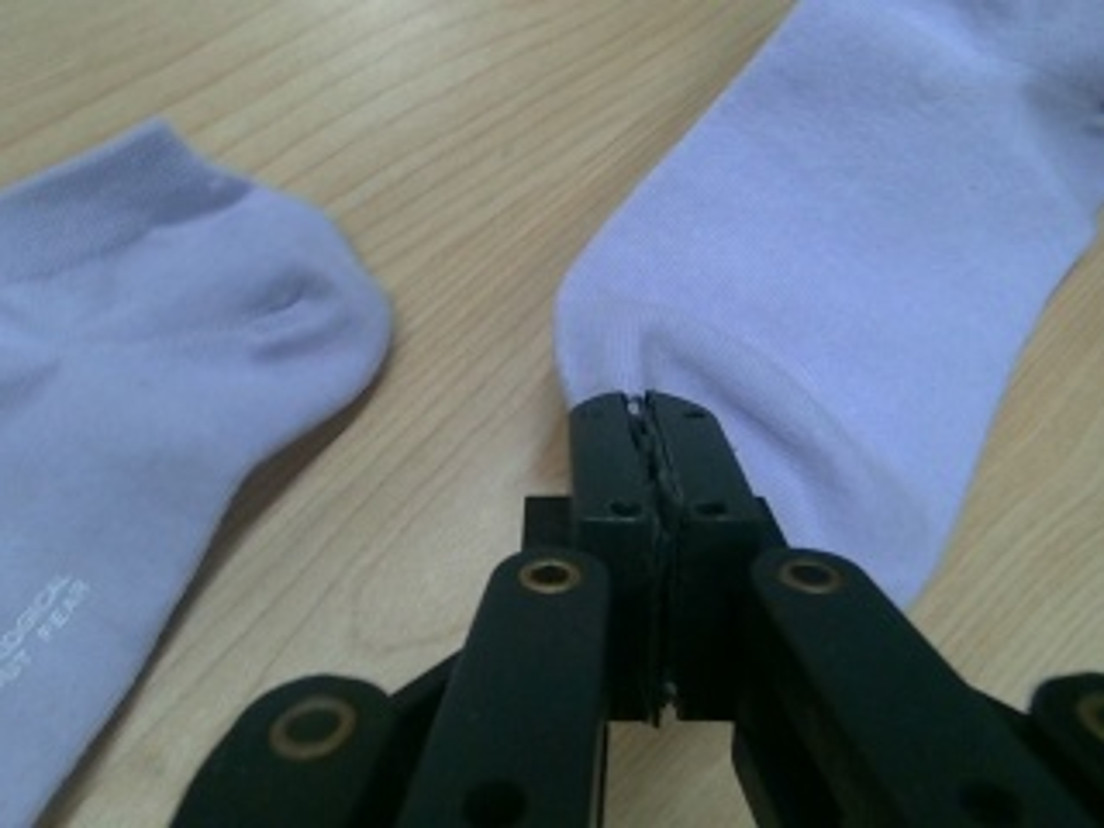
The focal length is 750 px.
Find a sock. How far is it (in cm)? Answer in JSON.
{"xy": [815, 277], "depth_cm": 15.0}
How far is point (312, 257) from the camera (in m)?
0.141
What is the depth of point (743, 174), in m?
0.151
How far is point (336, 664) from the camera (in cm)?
12.2
